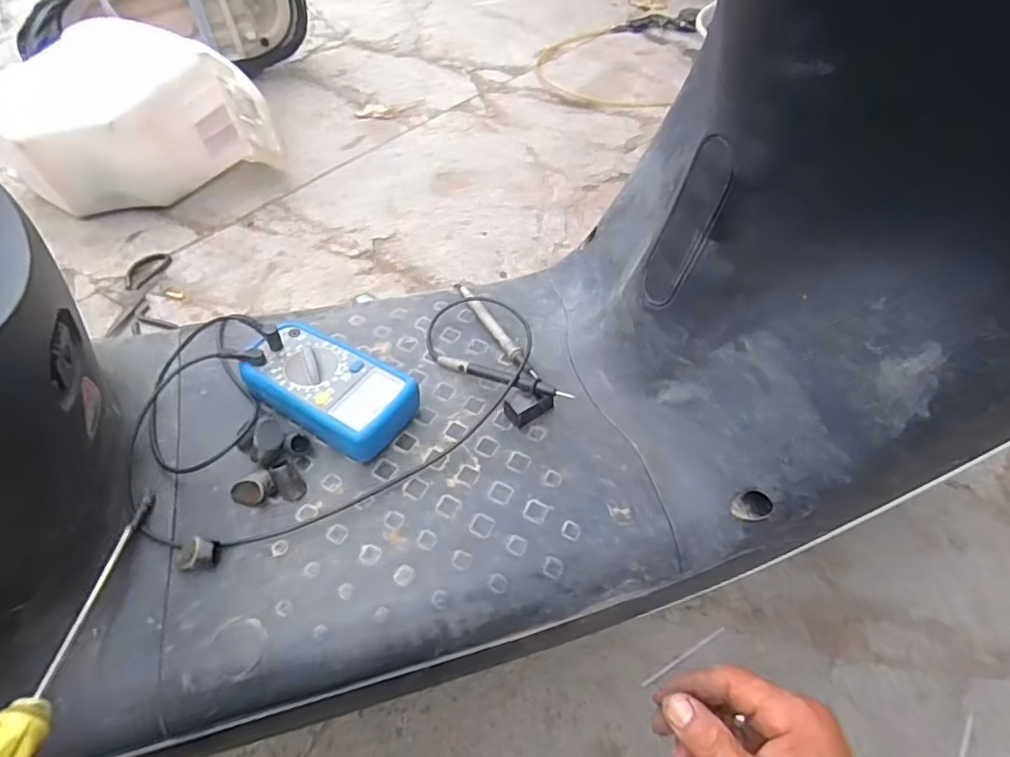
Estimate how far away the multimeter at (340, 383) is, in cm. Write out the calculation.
Edges: (265, 337), (405, 429)
Physical size: about 13.0 cm
Size in the image = sqrt((405 - 265)^2 + (429 - 337)^2) = 168 px
Focal length: about 600 px
Depth = focal length * physical size / size in the image = 600 * 13.0 / 168 = 46.4 cm
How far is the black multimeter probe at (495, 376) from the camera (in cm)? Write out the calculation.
Edges: (438, 356), (574, 395)
Physical size: about 11.2 cm
Size in the image = sqrt((574 - 438)^2 + (395 - 356)^2) = 141 px
Depth = focal length * physical size / size in the image = 600 * 11.2 / 141 = 47.7 cm
